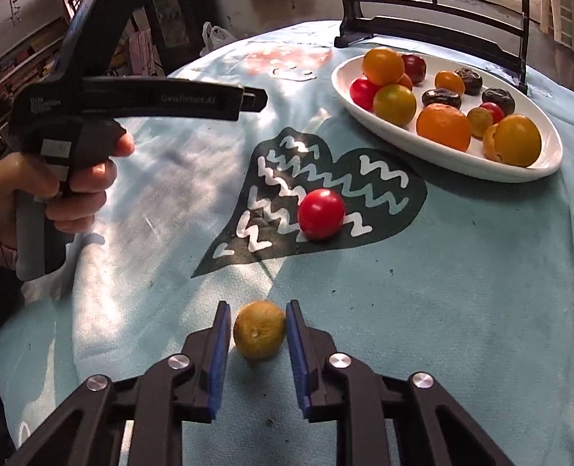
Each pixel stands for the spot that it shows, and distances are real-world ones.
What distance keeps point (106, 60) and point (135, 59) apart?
2.10 metres

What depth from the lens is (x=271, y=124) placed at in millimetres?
261

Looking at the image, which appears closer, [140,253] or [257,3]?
[140,253]

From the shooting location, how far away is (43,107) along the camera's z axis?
0.08 meters

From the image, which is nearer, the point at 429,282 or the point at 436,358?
the point at 436,358

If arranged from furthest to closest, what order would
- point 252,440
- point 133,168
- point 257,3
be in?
1. point 257,3
2. point 133,168
3. point 252,440

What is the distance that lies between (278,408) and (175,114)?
0.15 metres

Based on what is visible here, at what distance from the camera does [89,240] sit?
0.18 metres

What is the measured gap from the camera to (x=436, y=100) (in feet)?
0.71

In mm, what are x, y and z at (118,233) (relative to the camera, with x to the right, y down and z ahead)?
(-141, 0, 201)

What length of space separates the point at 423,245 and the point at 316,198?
71mm

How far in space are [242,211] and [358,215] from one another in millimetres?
81

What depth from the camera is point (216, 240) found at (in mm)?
179

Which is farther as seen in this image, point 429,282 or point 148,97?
point 429,282

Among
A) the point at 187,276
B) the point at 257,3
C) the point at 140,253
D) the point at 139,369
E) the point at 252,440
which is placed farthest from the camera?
the point at 257,3

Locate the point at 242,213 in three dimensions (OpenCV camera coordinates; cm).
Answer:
(-3.1, -1.3, 19.2)

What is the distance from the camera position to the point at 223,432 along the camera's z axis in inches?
3.98

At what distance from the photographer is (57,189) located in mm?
113

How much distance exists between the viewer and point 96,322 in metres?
0.13

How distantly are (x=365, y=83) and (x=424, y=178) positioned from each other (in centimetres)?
10.9

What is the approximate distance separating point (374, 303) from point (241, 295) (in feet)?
0.24

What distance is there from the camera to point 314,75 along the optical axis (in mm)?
332

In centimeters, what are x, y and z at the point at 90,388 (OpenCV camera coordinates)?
(-5.4, 4.4, 5.4)
